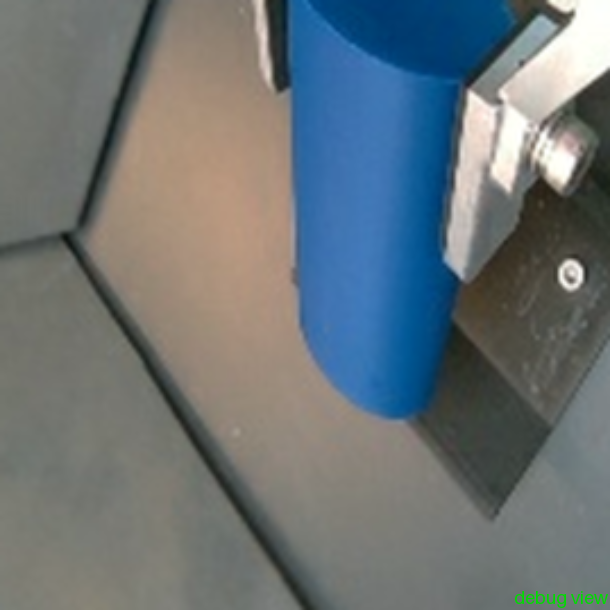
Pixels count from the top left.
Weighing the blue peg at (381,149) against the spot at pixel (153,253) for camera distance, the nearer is the blue peg at (381,149).
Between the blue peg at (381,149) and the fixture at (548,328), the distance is 159 millimeters.
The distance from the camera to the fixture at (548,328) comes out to 253 millimeters.
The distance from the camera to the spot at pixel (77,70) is 386 millimeters.
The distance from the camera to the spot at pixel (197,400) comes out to 387 millimeters.
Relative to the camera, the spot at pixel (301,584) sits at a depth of 351 millimeters.
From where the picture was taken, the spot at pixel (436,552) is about 301 millimeters away.
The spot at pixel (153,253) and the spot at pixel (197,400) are 75 millimeters apart.
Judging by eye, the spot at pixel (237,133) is 350 millimeters from the camera.
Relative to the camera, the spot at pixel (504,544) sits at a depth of 281 millimeters.
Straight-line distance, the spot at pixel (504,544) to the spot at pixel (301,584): 121 millimeters.
